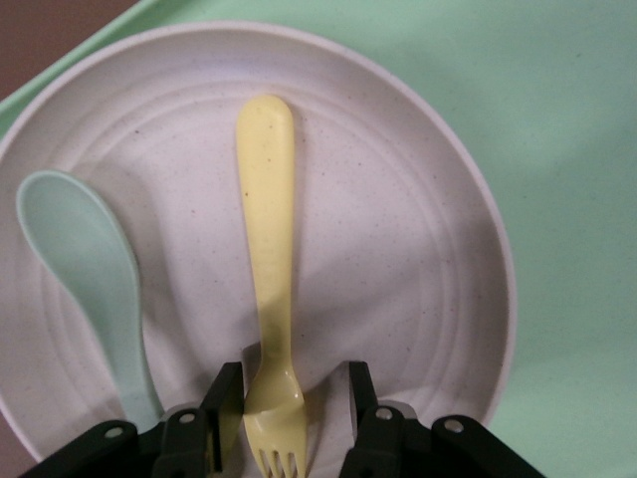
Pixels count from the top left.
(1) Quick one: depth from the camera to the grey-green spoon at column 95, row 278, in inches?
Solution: about 5.8 inches
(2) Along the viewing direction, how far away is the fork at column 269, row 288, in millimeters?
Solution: about 147 millimeters
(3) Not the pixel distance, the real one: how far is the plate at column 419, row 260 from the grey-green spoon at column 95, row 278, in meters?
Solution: about 0.126 meters
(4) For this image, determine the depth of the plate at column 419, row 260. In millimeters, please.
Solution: about 149 millimeters
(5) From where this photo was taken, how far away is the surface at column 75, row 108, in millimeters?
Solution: about 135 millimeters
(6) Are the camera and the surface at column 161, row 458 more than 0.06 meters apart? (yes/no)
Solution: yes
